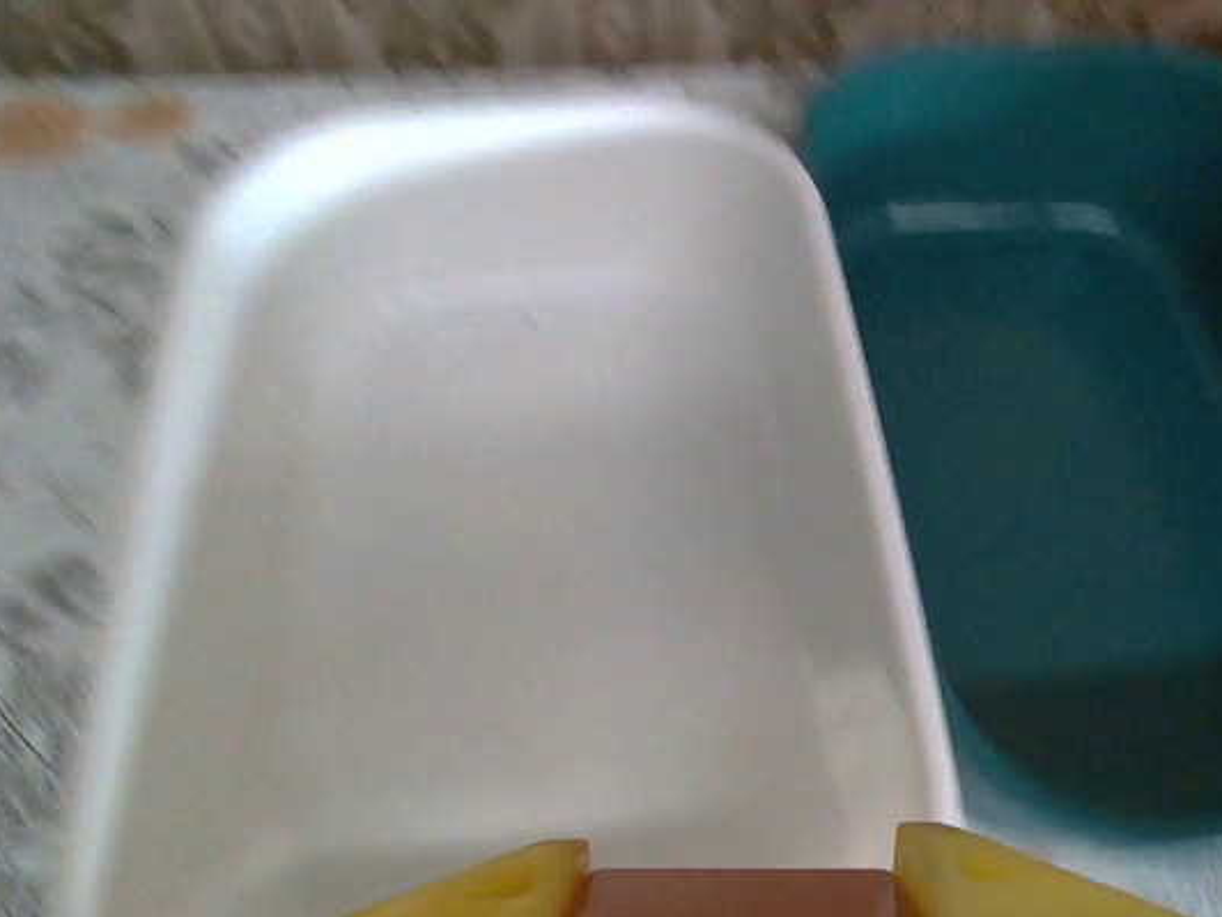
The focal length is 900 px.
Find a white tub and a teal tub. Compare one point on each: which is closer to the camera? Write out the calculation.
White tub: at (520, 545), depth ~ 25.7 cm
Teal tub: at (1168, 396), depth ~ 30.0 cm
Compare the depths: 25.7 < 30.0
Closer to the camera: white tub
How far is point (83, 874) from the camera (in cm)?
15.7
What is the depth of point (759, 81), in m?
0.365
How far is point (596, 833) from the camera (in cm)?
22.4
